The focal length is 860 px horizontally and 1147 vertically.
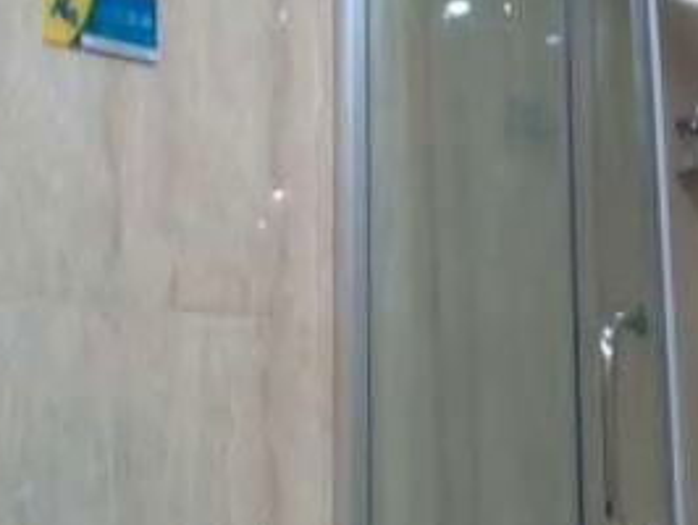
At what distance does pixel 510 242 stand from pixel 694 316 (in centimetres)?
66.1

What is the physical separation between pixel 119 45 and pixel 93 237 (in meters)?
0.160

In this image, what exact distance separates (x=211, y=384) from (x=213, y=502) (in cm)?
9.5

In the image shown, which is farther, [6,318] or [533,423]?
[6,318]

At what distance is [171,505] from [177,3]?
0.413 meters

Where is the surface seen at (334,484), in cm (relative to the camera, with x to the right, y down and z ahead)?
(-1.5, 19.3, 100.0)

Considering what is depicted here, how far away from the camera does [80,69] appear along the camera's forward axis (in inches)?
36.31

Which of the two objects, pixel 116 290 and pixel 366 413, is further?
pixel 366 413

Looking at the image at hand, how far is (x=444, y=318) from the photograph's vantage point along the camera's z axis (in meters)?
0.908

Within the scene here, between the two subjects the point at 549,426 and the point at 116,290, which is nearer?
the point at 549,426

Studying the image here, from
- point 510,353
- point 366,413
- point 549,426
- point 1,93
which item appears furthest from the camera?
point 366,413

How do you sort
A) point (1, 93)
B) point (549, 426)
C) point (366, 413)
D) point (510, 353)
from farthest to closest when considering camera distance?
point (366, 413), point (1, 93), point (510, 353), point (549, 426)

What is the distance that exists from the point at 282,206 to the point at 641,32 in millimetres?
456

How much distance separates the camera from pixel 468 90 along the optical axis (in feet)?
2.941

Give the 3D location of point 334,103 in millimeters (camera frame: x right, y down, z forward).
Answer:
(-16, -147, 1056)

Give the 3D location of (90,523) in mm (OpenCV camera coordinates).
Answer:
(-256, 195, 875)

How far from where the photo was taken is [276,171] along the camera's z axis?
101.2 cm

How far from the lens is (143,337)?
0.921 m

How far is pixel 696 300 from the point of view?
4.418 ft

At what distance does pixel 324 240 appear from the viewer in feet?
3.377

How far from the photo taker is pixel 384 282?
3.354ft

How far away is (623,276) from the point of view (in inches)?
27.40

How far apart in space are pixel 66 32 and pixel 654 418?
65.4 cm
